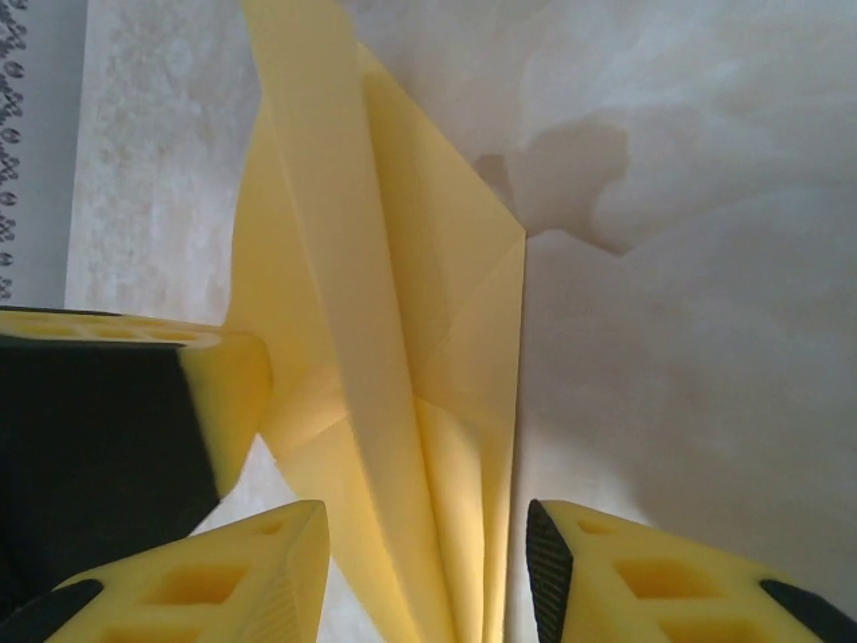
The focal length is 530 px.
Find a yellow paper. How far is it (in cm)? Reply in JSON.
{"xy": [379, 257], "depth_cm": 13.9}
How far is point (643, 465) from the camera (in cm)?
10.0
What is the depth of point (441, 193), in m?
0.14
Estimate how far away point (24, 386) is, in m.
0.08
